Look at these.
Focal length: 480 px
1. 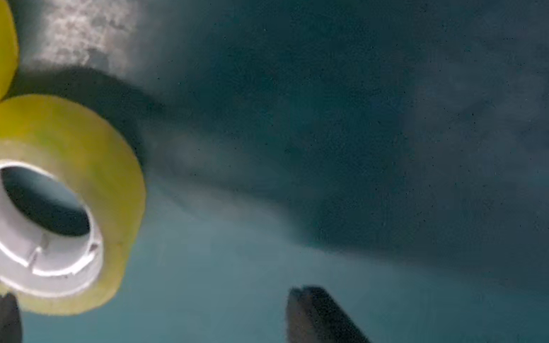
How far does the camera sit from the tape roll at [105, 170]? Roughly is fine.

10 centimeters.

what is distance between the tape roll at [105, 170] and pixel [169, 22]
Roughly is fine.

3 centimeters.

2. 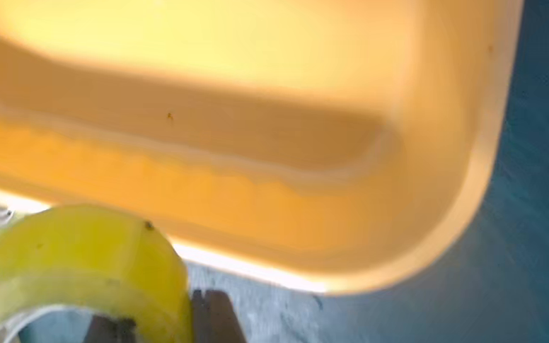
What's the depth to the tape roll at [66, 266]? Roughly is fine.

7 centimeters.

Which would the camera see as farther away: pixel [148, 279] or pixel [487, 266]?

Pixel [487, 266].

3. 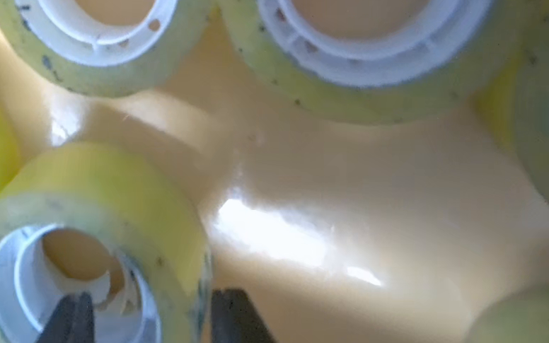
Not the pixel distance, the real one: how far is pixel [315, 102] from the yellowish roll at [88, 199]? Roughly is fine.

4 centimeters.

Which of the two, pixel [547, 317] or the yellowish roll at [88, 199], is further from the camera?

Pixel [547, 317].

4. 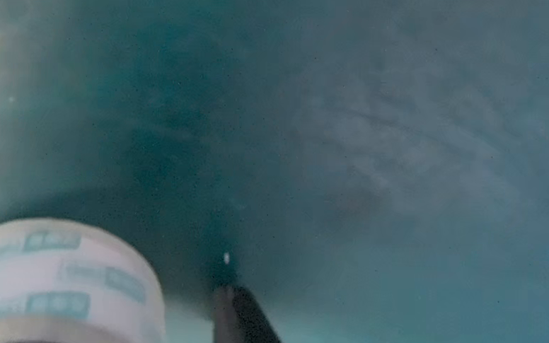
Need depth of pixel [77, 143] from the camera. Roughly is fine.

8 centimeters.

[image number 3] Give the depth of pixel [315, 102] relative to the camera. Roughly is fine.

9 centimeters.

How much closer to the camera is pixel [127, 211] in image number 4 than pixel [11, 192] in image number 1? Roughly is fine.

2 centimeters.

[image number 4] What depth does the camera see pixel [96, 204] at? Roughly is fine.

8 centimeters.

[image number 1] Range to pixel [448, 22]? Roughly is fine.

9 centimeters.

